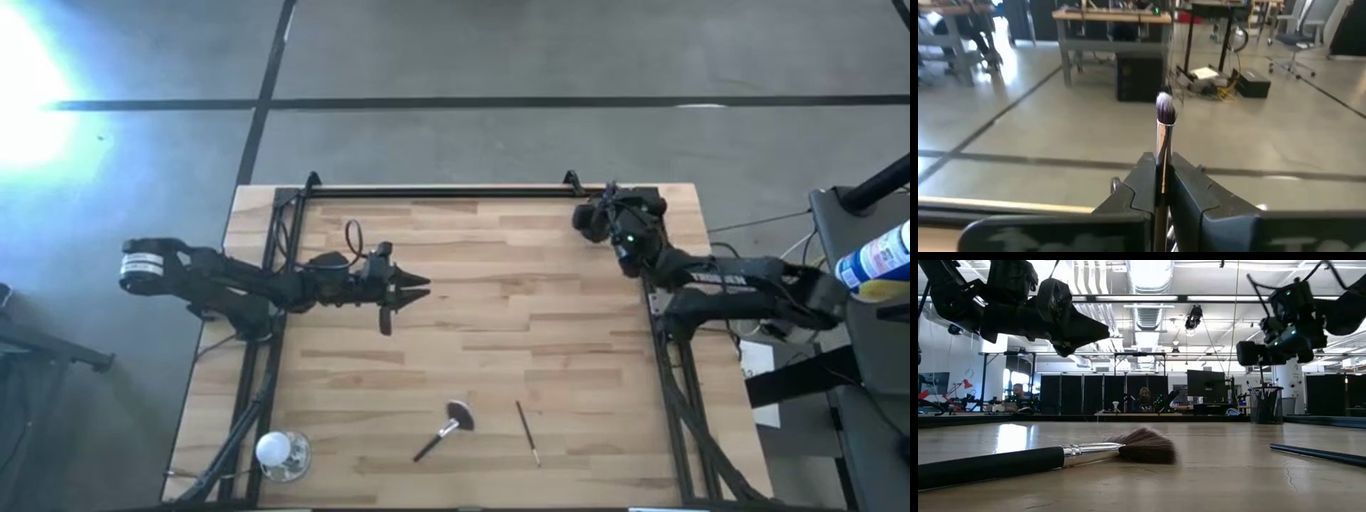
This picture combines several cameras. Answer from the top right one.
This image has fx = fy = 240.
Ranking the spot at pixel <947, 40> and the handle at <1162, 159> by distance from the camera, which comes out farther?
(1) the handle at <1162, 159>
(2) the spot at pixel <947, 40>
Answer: (2)
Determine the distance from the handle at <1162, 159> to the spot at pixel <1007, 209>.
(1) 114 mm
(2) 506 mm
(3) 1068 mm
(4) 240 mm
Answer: (4)
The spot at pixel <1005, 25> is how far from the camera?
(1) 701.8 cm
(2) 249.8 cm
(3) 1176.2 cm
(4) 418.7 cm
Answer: (4)
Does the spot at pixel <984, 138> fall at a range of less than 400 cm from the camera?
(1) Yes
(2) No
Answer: (1)
